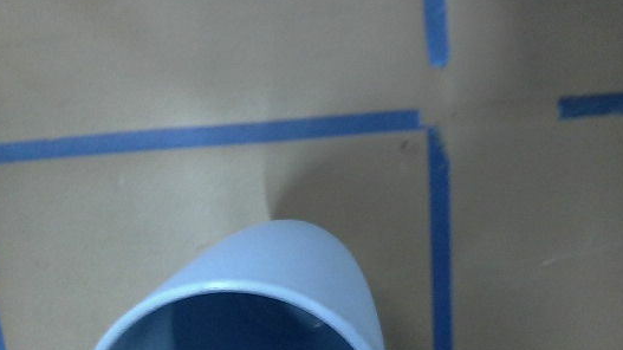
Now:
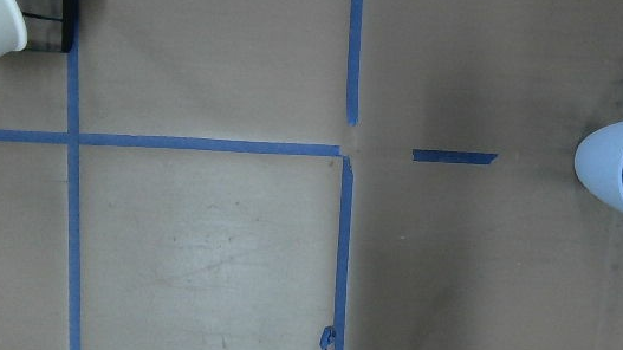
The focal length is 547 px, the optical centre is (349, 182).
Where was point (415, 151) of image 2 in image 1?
[563, 101]
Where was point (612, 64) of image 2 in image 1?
out of view
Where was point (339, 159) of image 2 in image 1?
[421, 133]
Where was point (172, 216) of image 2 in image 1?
[141, 270]
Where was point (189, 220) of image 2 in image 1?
[172, 273]
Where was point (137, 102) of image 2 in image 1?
[47, 79]
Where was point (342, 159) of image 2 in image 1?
[425, 133]
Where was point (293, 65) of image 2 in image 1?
out of view
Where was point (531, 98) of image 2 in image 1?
out of view
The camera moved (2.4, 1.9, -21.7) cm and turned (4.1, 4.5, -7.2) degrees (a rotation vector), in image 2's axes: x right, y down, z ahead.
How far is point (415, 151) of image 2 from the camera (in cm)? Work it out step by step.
Same point in image 1: (563, 101)
Lens distortion: small
Without the rotation = (563, 101) rotated by (-4.1, -4.5, 7.2) degrees = (519, 166)
Shift in x = 519 - 415 = 104 px
Pixels from centre = 519 - 349 = 170 px
Depth = (focal length * move right - pixels from centre * move ahead) / shift = (547 * 2.4 - 170 * (-21.7)) / 104 = (1312.8 - (-3689)) / 104 = 5001.8 / 104 = 48.1 cm
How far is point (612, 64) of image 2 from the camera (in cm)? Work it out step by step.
Same point in image 1: out of view, so can't triangulate
Estimated depth ~ 46.6 cm
